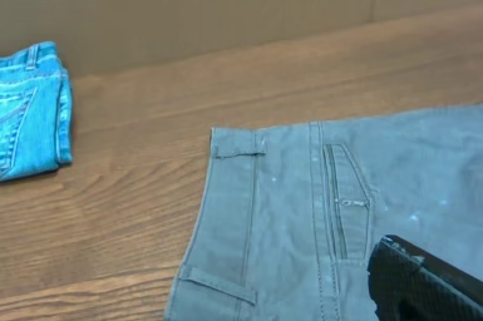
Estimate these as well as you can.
Width-wise, the welt pocket seen at (348, 203) comes in at 3 cm.
Looking through the camera, the welt pocket seen at (348, 203) is about 32 cm away.
